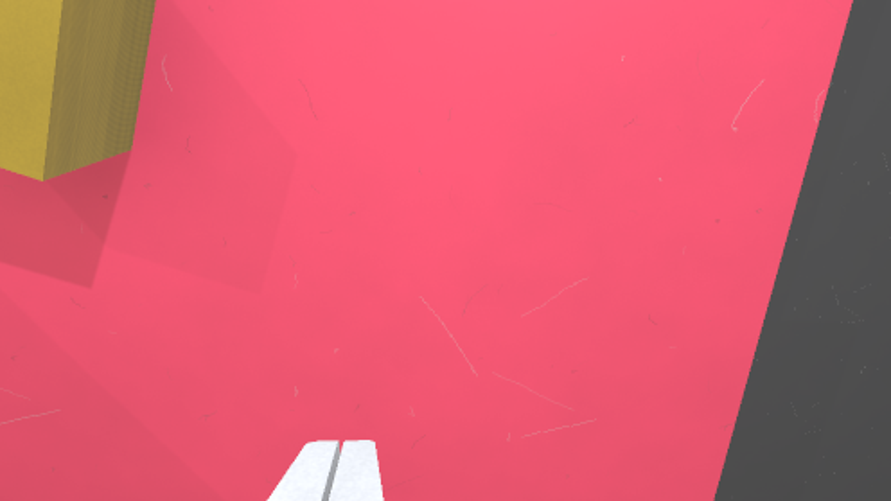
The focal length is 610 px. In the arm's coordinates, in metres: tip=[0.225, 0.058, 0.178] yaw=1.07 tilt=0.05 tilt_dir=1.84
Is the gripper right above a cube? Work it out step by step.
Cube: pixel (15, 74)
Spot straight below the gripper: (385, 236)
Error right in the picture ≈ -0.084 m
Error up in the picture ≈ 0.060 m
Picture right, in the arm's axes = (cos(yaw), sin(yaw)) = (cos(1.07), sin(1.07)) = (0.480, 0.877)
Picture up, in the arm's axes = (-sin(yaw), cos(yaw)) = (-0.877, 0.480)
Move = error right × picture right + error up × picture up = -0.084 × (0.480, 0.877) + 0.060 × (-0.877, 0.480) = (-0.093, -0.045) m
New position = tip + move = (0.225, 0.058) + (-0.093, -0.045) = (0.132, 0.013) m
Distance to move = √((-0.093)² + (-0.045)²) = 0.103 m
Lined up (within 0.02 m)? 0.103 ≥ 0.02, so no
